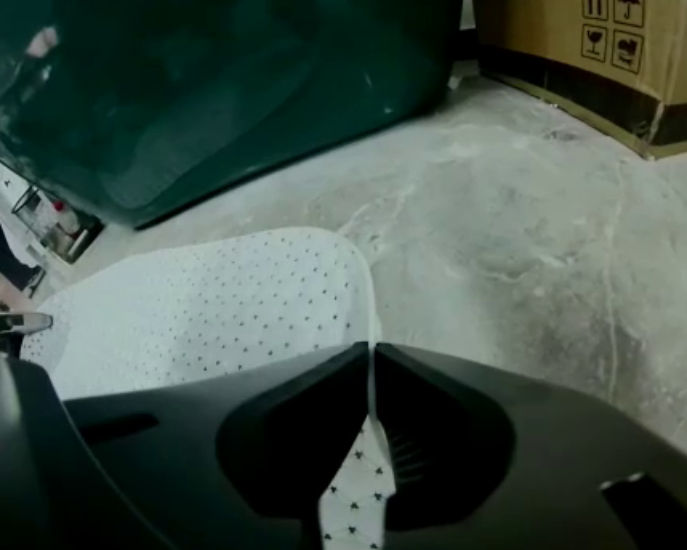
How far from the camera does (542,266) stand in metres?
0.145

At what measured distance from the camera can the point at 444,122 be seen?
30.6 cm

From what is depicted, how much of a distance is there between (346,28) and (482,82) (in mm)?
369

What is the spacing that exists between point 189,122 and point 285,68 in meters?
0.164

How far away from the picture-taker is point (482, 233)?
18.1cm

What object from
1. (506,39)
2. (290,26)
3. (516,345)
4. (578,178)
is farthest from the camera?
(506,39)

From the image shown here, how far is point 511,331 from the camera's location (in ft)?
0.437

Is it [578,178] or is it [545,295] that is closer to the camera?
[545,295]

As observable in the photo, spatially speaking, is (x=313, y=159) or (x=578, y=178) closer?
(x=578, y=178)

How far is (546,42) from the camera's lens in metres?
0.195

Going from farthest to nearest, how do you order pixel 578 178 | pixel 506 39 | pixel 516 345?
pixel 506 39
pixel 578 178
pixel 516 345

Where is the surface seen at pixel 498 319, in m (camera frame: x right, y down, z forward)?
(0.098, 0.032, 0.140)

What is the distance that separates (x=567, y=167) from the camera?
18.0 cm

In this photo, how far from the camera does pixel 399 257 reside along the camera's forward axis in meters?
0.199

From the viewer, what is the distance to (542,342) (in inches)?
4.78

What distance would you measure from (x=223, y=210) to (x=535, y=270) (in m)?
0.407

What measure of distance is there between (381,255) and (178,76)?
348mm

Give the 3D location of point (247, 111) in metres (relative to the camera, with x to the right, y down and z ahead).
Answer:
(-0.143, -0.224, 0.288)

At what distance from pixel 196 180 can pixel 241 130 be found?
13.0 cm

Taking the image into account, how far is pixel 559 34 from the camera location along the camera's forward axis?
6.52 inches

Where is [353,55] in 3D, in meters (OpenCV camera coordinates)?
(0.005, -0.285, 0.242)

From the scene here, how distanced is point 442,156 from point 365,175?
10.0 centimetres

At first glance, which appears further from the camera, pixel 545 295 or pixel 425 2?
pixel 425 2
